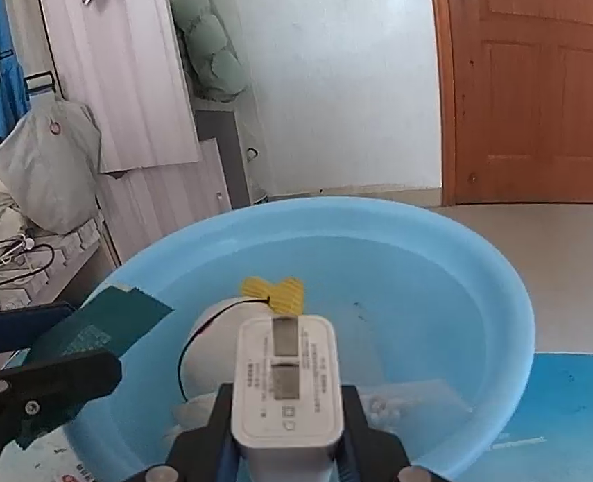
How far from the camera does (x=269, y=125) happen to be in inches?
61.21

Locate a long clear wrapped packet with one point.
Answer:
(415, 393)

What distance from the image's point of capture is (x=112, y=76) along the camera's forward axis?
32.01 inches

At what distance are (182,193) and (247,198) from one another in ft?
1.37

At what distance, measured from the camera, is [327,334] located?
112 mm

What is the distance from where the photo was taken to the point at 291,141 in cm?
157.9

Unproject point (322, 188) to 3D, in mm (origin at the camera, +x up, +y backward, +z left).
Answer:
(206, -1668, -101)

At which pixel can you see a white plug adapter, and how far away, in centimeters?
[287, 400], 9.8 centimeters

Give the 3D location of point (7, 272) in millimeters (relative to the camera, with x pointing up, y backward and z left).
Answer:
(-52, -757, 619)

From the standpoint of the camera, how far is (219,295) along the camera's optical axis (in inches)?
11.54

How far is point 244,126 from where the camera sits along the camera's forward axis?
1.53 meters

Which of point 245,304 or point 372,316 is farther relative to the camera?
point 372,316

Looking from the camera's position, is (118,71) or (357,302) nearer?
(357,302)

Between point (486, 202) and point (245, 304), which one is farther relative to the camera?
point (486, 202)

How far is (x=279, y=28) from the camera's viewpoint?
1.37 m

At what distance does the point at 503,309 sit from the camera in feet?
0.61

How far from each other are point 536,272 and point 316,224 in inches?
45.80

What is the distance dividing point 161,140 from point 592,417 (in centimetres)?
88.9

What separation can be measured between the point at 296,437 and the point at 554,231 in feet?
5.22
